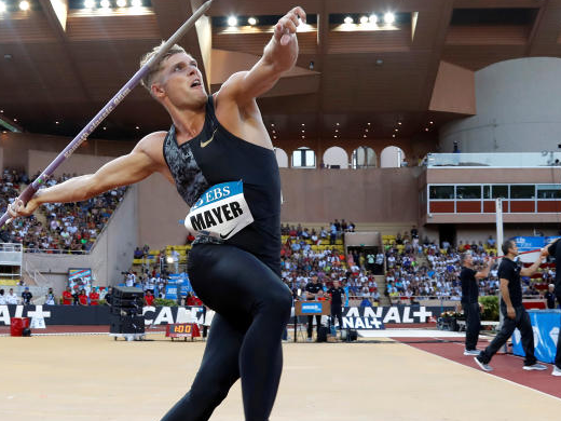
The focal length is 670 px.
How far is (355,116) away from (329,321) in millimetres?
29087

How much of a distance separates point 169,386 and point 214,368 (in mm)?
5487

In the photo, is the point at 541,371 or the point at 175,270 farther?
the point at 175,270

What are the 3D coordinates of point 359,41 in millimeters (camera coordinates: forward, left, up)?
(38039, -4290, 9270)

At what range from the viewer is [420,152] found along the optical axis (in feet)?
171

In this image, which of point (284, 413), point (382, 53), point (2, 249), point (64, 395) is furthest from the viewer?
point (382, 53)

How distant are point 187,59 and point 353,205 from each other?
45.6 m

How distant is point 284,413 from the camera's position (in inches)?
234

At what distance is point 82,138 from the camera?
168 inches

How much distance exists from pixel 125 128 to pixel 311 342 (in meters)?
33.3

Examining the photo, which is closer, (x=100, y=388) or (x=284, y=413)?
(x=284, y=413)

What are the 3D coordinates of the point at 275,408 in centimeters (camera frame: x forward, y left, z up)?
(627, 5, -186)

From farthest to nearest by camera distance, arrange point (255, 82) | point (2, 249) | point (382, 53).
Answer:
point (382, 53)
point (2, 249)
point (255, 82)

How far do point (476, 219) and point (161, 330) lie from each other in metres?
25.8

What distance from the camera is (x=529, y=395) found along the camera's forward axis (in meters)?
7.36

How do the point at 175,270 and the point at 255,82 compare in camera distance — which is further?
the point at 175,270

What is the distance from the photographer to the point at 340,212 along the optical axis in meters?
48.4

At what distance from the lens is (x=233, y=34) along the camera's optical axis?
38276mm

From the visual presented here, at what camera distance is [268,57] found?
2659 mm

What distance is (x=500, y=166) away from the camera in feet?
143

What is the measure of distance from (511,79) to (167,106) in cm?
4553

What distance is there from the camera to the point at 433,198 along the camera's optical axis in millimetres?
44304

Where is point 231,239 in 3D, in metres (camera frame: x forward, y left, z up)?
(2.79, 0.21, -0.12)
